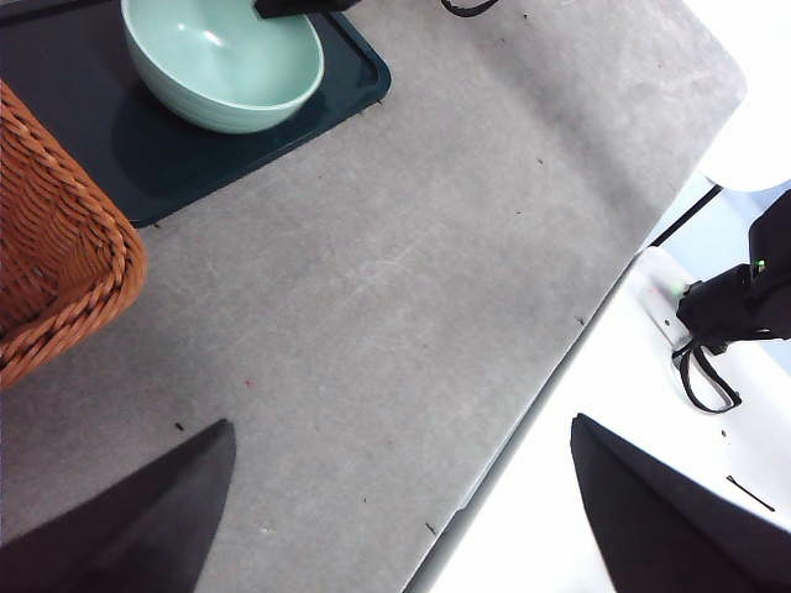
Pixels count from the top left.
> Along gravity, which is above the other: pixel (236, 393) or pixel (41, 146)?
pixel (41, 146)
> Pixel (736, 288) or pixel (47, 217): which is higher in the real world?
pixel (736, 288)
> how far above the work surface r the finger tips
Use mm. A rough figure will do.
215
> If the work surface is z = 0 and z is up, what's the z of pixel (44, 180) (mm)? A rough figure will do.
56
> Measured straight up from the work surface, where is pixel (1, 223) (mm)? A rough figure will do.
15
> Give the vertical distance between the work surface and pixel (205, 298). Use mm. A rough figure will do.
0
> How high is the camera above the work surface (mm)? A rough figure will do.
326
